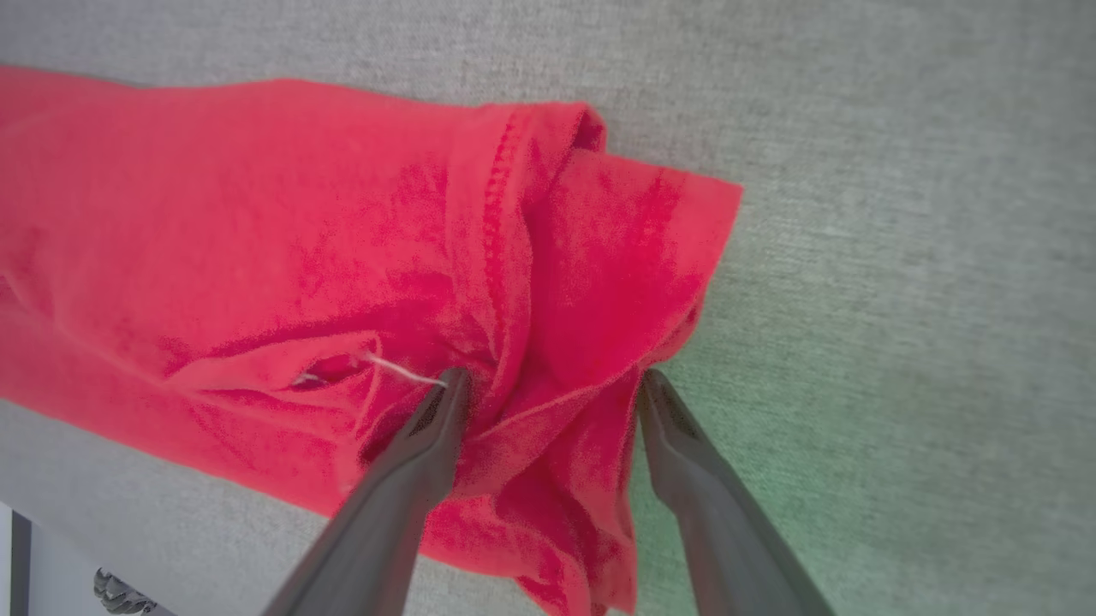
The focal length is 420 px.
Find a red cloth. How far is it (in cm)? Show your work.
Position in the image: (264, 229)
Endpoints: (275, 496), (379, 95)
Size in pixels = sqrt((379 - 275)^2 + (496 - 95)^2) = 414 px
Real size ≈ 13.0 cm
Depth = focal length * real size / size in pixels = 420 * 13.0 / 414 = 13.2 cm
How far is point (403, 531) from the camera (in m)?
0.068
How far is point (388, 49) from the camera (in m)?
0.123
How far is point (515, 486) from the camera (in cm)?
10.9
